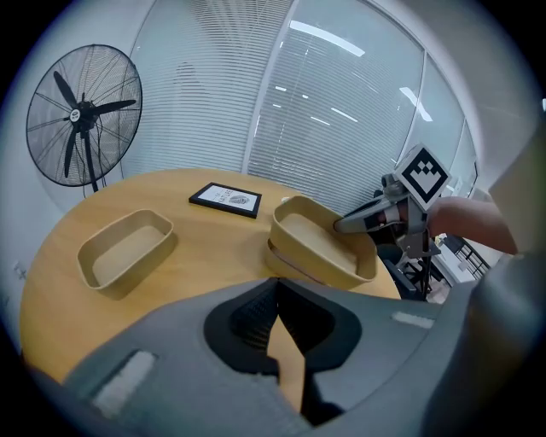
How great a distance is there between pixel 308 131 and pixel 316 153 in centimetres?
13.9

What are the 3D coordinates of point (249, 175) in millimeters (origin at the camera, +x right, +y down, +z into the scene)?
(-140, -221, 686)

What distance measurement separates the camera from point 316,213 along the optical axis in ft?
0.778

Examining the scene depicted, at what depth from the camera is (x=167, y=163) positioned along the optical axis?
0.685 metres

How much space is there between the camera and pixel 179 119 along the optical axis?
0.563 meters

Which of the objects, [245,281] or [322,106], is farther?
[322,106]

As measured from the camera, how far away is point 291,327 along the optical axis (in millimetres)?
85

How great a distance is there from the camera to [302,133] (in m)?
0.670

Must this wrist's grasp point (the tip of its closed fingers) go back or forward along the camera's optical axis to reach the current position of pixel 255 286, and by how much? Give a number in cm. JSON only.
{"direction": "back", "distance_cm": 1.9}

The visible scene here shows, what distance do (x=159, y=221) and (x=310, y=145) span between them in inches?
31.24

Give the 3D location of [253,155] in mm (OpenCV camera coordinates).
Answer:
(-128, -360, 731)

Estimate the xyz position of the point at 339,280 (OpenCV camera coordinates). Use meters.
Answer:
(0.085, 0.086, 0.150)

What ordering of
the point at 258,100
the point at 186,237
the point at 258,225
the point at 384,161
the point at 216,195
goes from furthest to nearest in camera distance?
1. the point at 384,161
2. the point at 258,100
3. the point at 216,195
4. the point at 258,225
5. the point at 186,237

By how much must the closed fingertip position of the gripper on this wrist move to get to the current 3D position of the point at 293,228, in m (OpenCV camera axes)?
(0.023, -0.031, 0.113)

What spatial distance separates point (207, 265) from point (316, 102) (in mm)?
886

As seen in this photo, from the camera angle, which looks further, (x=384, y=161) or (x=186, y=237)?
(x=384, y=161)

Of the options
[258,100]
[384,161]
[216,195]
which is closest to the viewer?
[216,195]

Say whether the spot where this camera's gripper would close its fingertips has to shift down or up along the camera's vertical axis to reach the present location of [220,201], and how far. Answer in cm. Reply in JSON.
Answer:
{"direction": "up", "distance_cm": 9.6}

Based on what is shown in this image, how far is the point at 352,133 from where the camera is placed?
0.659 m

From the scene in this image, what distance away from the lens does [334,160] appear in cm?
75.2

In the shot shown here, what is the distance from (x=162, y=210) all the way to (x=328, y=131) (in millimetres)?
871

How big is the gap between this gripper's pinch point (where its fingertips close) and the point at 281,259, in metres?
0.082

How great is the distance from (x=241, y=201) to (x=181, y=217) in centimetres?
17.8

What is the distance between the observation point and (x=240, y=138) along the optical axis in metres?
0.663

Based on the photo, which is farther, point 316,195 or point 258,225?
point 316,195

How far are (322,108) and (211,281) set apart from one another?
2.980 feet

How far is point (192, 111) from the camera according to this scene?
1.803 feet
